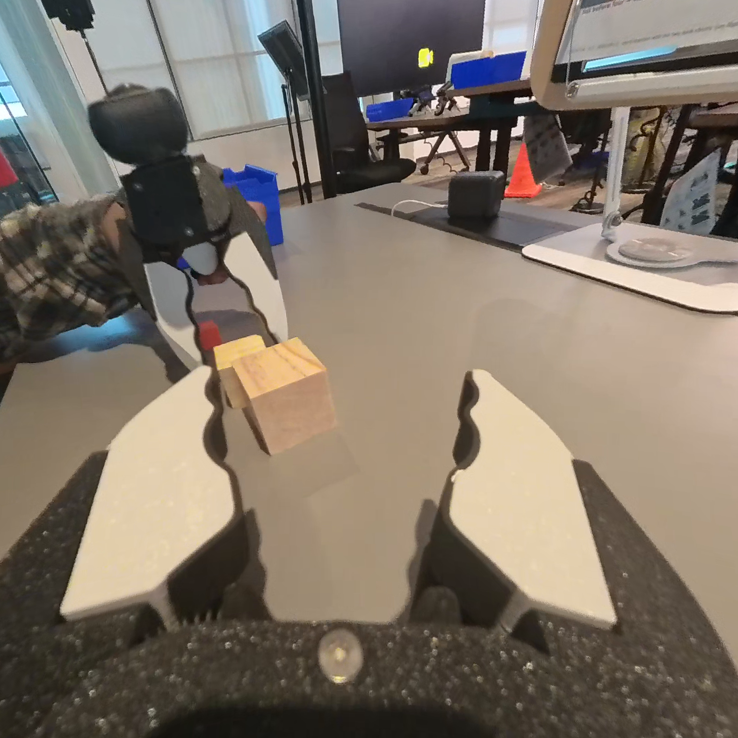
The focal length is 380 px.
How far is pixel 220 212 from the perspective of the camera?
0.272 m

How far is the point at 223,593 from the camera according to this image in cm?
6.5

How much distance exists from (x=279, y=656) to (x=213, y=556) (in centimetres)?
2.4

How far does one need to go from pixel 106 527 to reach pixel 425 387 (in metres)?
0.245

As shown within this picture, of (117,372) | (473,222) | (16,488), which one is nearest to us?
(16,488)

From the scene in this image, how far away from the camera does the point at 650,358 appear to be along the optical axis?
0.975 feet

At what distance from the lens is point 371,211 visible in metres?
0.751

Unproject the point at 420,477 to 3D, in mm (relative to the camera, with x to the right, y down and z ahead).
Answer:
(29, 65, 221)

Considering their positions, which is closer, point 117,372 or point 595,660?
point 595,660

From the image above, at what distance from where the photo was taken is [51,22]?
3.360 metres

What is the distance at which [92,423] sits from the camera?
0.944 ft

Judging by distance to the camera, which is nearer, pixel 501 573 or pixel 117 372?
pixel 501 573

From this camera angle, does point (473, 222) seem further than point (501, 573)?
Yes

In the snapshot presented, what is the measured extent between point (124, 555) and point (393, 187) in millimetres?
980

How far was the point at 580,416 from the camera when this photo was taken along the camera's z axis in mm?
252

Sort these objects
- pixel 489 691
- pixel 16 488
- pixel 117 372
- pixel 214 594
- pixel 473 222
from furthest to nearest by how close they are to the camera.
pixel 473 222 > pixel 117 372 > pixel 16 488 > pixel 214 594 > pixel 489 691

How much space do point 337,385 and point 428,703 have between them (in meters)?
0.263

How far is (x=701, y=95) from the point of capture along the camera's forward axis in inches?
12.91

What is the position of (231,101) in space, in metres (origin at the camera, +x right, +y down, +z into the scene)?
(-1.643, -3.128, 4.553)

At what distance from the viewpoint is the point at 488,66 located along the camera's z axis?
1.909 m

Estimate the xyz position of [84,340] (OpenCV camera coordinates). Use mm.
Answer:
(-329, -32, 414)

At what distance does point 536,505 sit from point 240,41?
5854mm

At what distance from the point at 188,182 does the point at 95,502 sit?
262 millimetres
